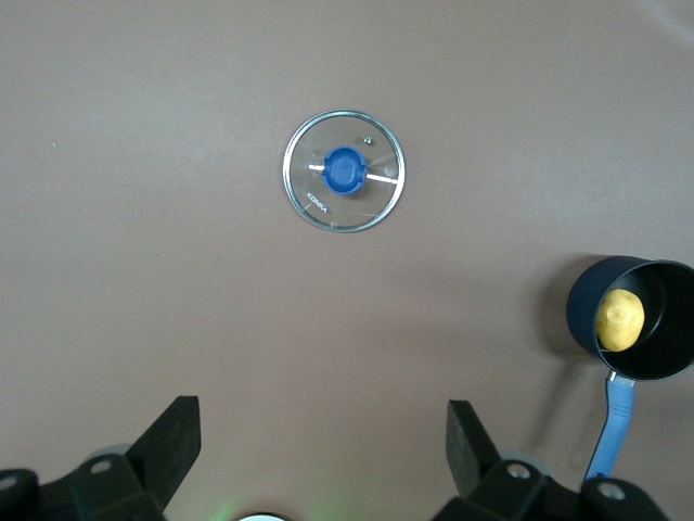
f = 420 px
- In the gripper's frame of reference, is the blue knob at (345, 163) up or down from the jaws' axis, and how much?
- Up 6.3 in.
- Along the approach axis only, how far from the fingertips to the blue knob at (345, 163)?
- 15.6 in.
